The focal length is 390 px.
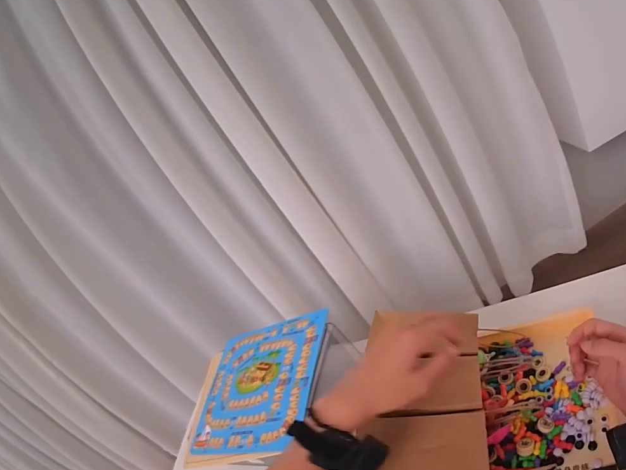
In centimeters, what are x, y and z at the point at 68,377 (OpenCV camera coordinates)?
(-93.2, 46.5, 116.6)

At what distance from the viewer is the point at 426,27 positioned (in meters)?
0.814

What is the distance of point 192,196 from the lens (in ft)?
3.125

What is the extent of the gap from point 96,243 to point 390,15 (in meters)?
0.983

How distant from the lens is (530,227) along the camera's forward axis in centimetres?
100.6

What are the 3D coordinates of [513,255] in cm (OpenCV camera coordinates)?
(58.9, 5.3, 104.9)

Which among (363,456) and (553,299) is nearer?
(363,456)

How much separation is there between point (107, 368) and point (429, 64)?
1.359 m

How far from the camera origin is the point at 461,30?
806mm

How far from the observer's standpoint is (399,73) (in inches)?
33.29

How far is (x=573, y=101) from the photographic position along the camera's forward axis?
3.190 feet

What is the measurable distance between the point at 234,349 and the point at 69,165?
702 mm

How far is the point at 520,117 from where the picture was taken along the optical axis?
2.889 feet

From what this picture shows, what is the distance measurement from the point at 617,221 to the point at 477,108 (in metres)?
1.123

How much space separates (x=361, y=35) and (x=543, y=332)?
2.378 feet

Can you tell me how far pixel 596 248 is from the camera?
1474mm

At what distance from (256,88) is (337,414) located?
0.734 metres

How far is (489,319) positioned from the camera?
0.599 m

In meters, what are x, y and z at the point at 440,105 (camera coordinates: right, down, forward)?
(0.293, -0.319, 0.875)
